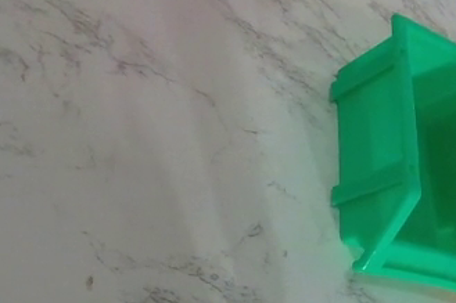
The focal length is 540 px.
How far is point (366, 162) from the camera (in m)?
0.39
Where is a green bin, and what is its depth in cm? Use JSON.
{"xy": [449, 147], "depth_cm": 45.8}
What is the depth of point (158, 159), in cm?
34.6
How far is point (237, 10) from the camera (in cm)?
43.3
